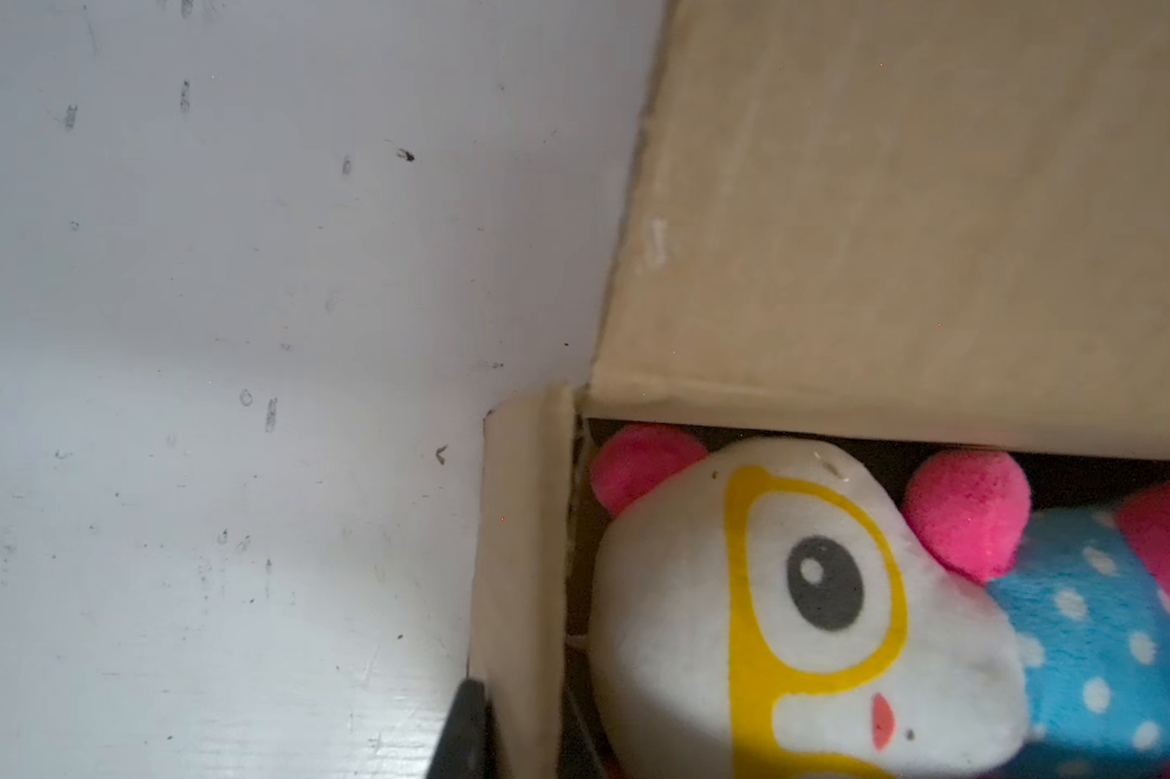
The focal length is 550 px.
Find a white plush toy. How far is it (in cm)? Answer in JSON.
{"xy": [807, 671], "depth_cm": 14.1}
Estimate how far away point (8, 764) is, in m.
0.187
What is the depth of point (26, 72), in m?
0.201
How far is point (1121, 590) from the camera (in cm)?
15.5
